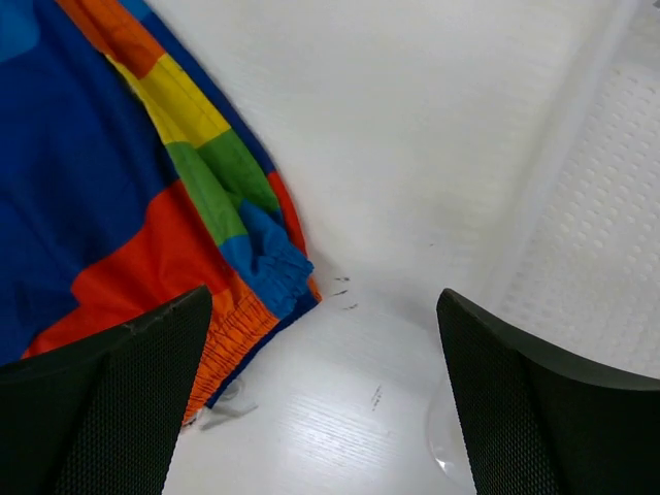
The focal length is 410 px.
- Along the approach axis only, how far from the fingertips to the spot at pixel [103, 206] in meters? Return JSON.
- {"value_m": 0.103}
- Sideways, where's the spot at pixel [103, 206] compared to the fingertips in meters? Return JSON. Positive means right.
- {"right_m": -0.147}
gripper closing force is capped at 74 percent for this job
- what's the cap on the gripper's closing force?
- 74 percent
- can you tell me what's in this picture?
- two dark gripper fingers are over a white surface, with a colorful piece of fabric on the left and a translucent plastic item with a textured bottom on the right.
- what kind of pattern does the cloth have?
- multicolored blocks and stripes
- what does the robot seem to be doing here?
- it seems to be reaching for a colorful piece of fabric, maybe to pick it up or move it.
